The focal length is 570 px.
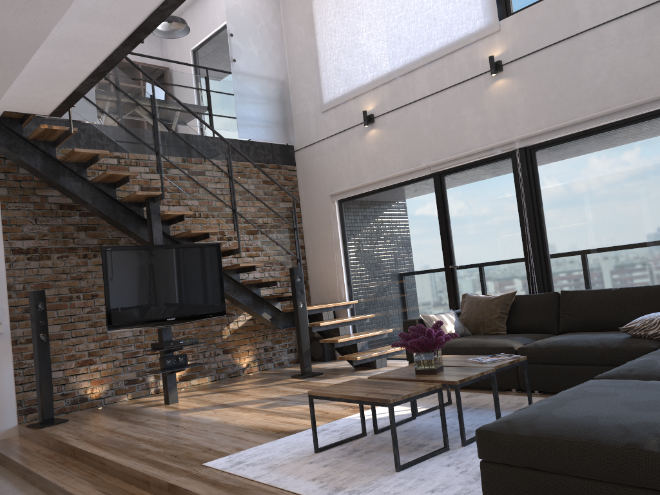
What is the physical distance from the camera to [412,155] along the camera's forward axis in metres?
6.37

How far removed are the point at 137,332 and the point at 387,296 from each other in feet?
9.40

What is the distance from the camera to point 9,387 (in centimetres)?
528

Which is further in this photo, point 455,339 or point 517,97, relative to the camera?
point 517,97

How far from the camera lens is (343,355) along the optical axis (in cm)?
661

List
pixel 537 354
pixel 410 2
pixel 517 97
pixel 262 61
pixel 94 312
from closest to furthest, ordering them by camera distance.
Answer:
pixel 537 354
pixel 517 97
pixel 94 312
pixel 410 2
pixel 262 61

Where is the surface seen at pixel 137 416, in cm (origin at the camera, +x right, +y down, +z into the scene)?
(-169, 141, 501)

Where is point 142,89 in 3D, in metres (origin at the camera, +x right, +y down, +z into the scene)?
(-1.79, -1.59, 5.46)

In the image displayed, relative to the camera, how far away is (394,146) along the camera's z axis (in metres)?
6.57

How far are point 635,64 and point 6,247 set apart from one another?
5.77m

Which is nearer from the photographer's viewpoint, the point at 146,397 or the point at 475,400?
the point at 475,400

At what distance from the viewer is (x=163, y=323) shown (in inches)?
210

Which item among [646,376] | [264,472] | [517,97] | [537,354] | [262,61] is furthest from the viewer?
[262,61]

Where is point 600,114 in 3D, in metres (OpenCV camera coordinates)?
(2.28, -1.19, 4.81)

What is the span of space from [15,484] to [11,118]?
121 inches

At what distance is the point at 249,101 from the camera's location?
7415 mm

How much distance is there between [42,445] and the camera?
4.73 meters

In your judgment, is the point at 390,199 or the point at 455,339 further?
the point at 390,199

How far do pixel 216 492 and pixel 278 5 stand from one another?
6.93 metres

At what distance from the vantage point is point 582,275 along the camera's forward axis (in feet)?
16.8

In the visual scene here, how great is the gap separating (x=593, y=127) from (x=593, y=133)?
0.05m

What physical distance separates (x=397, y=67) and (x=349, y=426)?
4.27 metres

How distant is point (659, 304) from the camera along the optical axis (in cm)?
411
